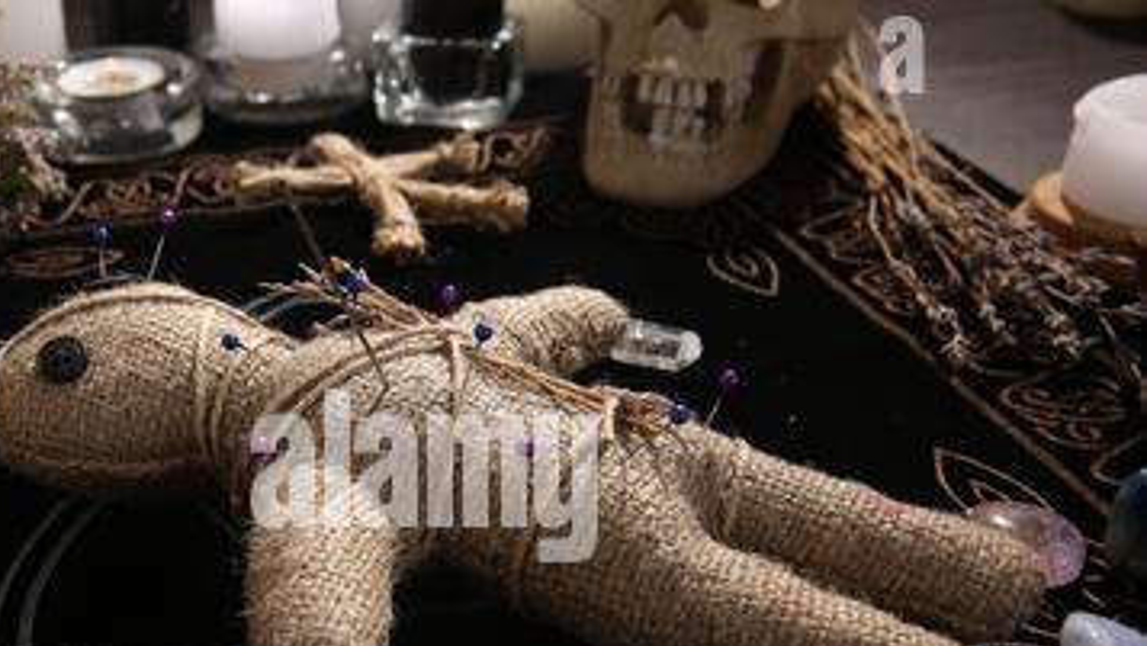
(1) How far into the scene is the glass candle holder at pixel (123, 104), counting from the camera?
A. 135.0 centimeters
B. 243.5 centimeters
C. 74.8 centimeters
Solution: C
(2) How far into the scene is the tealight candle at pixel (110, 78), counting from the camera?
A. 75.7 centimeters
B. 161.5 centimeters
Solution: A
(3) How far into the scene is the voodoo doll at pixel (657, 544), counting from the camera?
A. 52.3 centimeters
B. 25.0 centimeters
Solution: A
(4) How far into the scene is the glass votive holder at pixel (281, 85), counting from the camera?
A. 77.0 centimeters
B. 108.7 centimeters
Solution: A
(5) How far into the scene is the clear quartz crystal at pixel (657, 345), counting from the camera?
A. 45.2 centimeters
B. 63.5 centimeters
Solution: B
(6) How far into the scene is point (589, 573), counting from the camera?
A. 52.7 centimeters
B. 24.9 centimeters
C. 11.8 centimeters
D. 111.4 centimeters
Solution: A
